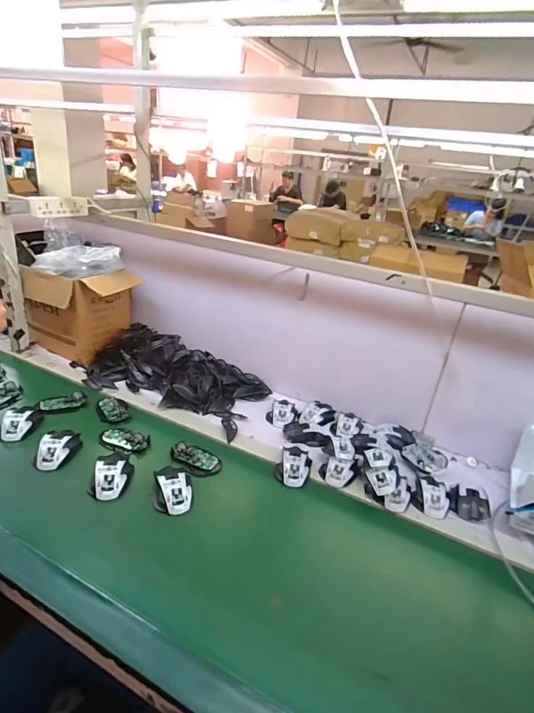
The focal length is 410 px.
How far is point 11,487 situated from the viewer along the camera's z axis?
762 mm

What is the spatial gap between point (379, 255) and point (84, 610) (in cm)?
155.1

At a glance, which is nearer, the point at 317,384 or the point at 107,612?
the point at 107,612

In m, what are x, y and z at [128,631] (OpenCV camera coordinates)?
(-0.189, 0.373, 0.556)

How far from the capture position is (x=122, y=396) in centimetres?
108.9

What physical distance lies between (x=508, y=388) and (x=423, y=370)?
18.9 centimetres

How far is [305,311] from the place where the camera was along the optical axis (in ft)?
3.692

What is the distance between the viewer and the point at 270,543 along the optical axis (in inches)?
28.83

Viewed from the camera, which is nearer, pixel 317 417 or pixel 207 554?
pixel 207 554

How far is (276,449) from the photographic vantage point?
37.24 inches

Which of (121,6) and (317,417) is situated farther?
(121,6)

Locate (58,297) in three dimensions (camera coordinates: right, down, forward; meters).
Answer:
(-0.588, -0.167, 1.155)

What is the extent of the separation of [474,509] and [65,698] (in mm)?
900

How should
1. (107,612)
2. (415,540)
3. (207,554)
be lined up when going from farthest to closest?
(415,540) → (207,554) → (107,612)

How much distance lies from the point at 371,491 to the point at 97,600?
1.747ft

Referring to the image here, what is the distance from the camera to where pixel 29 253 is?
119.5 centimetres

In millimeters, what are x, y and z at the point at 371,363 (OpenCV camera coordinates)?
(283, 19, 1115)

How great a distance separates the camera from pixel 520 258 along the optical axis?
1509mm

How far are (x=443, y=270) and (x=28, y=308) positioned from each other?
154.6 centimetres

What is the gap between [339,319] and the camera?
110.2 cm

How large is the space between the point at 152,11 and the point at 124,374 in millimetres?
1336

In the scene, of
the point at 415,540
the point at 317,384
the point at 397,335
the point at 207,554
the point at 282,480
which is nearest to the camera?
the point at 207,554

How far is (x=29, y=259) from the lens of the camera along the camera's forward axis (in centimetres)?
117.7
